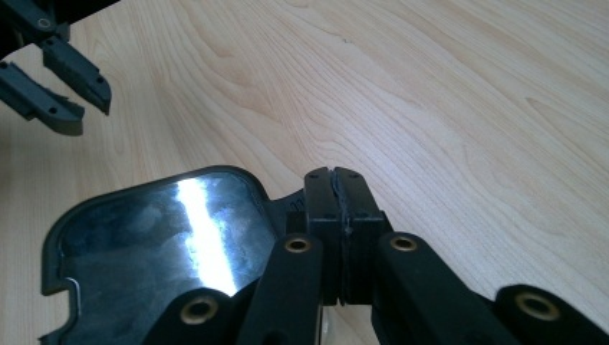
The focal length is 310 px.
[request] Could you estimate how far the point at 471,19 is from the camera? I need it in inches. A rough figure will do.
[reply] 11
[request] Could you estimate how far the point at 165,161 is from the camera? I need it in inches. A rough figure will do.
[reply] 10
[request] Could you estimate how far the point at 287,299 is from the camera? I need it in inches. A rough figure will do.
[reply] 2
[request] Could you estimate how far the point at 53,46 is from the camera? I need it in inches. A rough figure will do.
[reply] 7
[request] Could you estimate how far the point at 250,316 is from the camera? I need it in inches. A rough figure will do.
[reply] 2
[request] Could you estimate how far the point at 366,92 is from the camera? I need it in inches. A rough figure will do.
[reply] 10
